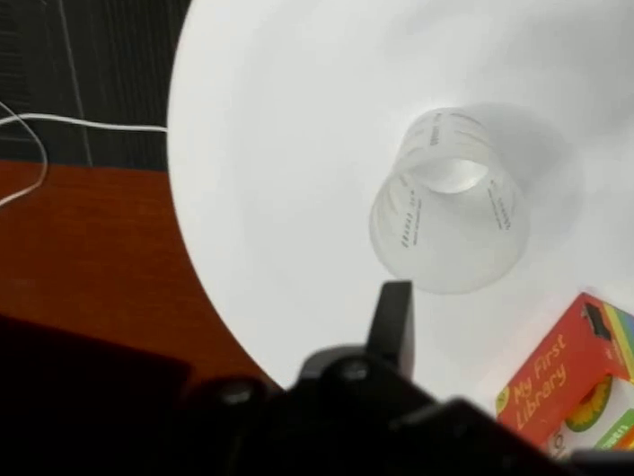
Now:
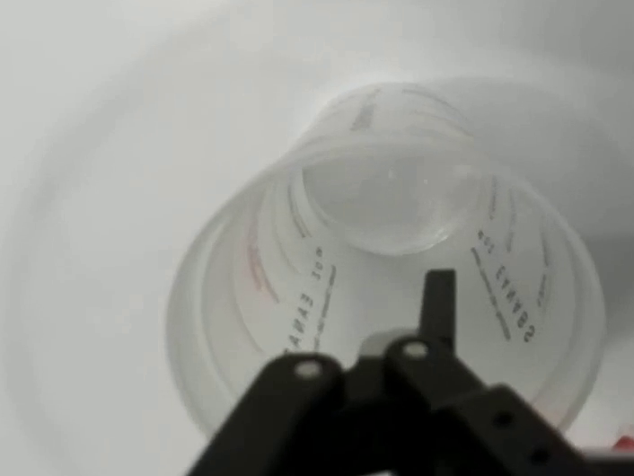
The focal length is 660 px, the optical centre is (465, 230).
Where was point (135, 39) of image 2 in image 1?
[320, 93]
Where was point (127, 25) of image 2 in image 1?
[316, 86]
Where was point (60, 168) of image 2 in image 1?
[282, 155]
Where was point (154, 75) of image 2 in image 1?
[328, 109]
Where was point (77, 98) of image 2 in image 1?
[292, 121]
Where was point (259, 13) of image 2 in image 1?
[378, 77]
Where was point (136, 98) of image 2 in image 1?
[319, 120]
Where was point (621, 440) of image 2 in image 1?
[582, 297]
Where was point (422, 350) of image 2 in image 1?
on the gripper
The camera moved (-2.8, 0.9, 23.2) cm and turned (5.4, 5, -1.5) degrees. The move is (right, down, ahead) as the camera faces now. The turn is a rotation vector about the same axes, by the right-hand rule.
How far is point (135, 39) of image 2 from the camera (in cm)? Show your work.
Match in image 1: (320, 93)
Lens distortion: small
With the camera's turn undone = (320, 93) rotated by (-5.4, -5, 1.5) degrees = (264, 150)
Parallax in x = 264 - 135 = 129 px
Pixels from centre = 264 - 465 = -201 px
Depth = (focal length * move right - pixels from centre * move ahead) / parallax = (660 * (-2.8) - (-201) * 23.2) / 129 = (-1848 - (-4663.2)) / 129 = 2815.2 / 129 = 21.8 cm
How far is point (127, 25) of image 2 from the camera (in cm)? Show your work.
Match in image 1: (316, 86)
Lens distortion: small
With the camera's turn undone = (316, 86) rotated by (-5.4, -5, 1.5) degrees = (260, 143)
Parallax in x = 260 - 127 = 133 px
Pixels from centre = 260 - 465 = -205 px
Depth = (focal length * move right - pixels from centre * move ahead) / parallax = (660 * (-2.8) - (-205) * 23.2) / 133 = (-1848 - (-4756)) / 133 = 2908 / 133 = 21.9 cm
